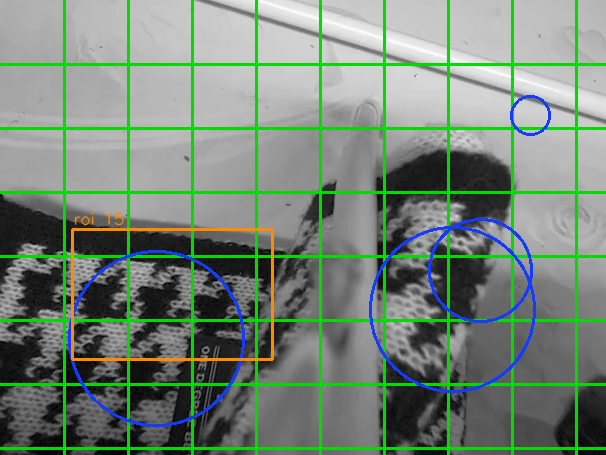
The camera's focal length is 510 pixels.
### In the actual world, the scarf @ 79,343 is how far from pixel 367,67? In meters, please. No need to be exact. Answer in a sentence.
The distance from the scarf @ 79,343 to pixel 367,67 is 0.21 m.

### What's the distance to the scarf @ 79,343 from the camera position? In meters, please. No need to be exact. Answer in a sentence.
The range from the camera to the scarf @ 79,343 is 0.20 m.

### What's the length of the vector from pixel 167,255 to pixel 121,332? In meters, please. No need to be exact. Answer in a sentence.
Pixel 167,255 and pixel 121,332 are 0.03 m apart.

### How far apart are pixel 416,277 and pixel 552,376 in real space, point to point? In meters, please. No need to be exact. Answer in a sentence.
Measured point to point, pixel 416,277 and pixel 552,376 are 0.17 m apart.

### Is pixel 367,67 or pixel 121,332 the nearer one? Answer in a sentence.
Depth-wise, of pixel 367,67 and pixel 121,332, the nearer is pixel 121,332.

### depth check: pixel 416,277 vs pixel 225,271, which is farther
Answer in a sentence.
Comparing pixel 416,277 with pixel 225,271, the object at greater depth is pixel 225,271.

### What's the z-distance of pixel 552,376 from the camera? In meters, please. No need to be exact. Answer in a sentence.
The depth of pixel 552,376 is 0.23 m.

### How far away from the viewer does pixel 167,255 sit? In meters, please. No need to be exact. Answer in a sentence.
Looking through the camera, pixel 167,255 is about 0.22 m away.

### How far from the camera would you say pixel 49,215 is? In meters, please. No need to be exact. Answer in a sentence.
Pixel 49,215 sits 0.23 m from the camera.

